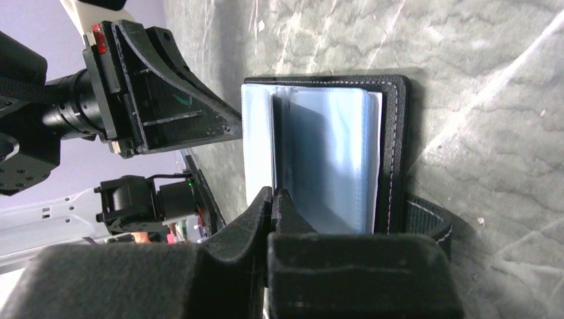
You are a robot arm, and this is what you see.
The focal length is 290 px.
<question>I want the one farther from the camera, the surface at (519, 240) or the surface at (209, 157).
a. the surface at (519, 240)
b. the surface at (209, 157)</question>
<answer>b</answer>
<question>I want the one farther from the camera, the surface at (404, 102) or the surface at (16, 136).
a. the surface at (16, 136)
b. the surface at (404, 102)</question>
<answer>a</answer>
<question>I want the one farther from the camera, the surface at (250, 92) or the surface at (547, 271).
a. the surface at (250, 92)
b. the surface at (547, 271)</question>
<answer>a</answer>
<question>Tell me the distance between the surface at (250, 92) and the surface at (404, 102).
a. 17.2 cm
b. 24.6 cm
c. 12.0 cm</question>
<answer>c</answer>
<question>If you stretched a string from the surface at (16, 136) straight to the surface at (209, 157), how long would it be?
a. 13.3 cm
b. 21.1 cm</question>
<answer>b</answer>
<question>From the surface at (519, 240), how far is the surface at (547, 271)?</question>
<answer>0.8 cm.</answer>
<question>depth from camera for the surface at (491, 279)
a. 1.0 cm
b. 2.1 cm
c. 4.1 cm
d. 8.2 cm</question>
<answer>d</answer>
